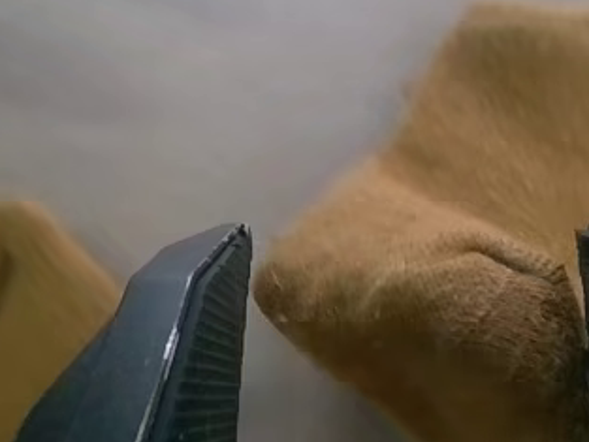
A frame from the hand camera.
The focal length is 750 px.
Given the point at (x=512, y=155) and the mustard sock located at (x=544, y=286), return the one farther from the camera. point at (x=512, y=155)
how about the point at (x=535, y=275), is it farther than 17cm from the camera no
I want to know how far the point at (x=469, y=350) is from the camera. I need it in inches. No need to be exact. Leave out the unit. 3
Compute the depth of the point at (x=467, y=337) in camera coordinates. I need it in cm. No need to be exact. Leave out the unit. 9
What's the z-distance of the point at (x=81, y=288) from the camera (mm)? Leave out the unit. 130
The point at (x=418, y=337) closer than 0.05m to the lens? no
